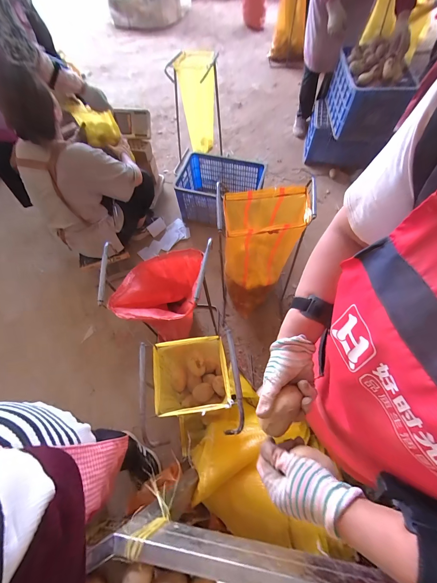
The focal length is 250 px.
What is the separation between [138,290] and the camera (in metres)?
0.813

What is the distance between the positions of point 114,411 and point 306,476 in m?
1.142

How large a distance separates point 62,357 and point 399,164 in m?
1.516

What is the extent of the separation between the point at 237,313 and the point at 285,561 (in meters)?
1.043

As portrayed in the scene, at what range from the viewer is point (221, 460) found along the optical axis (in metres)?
0.798

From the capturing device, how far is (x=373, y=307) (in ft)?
0.814

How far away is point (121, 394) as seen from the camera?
4.140 ft

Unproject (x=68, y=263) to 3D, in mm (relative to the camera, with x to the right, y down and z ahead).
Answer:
(-882, -166, 1458)

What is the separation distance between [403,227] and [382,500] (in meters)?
0.331

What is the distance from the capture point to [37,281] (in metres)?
1.475

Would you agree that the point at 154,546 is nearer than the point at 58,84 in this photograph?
Yes

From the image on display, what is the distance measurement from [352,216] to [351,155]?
172.0 cm

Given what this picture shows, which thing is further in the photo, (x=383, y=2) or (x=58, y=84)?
(x=383, y=2)

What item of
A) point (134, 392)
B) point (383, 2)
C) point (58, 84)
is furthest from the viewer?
point (383, 2)

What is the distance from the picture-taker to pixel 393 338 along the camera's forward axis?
22.3cm

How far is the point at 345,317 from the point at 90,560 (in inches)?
21.84

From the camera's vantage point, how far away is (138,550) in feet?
1.306

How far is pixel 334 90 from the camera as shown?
57.30 inches

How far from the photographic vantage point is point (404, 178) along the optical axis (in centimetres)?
24.7

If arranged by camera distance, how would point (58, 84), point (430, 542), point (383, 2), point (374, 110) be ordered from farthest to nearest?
point (383, 2)
point (374, 110)
point (58, 84)
point (430, 542)

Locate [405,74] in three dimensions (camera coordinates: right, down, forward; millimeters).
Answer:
(984, -1145, 1306)

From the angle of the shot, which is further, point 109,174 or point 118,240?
point 118,240

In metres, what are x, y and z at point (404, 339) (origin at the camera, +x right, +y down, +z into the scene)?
(0.160, 0.041, 0.214)
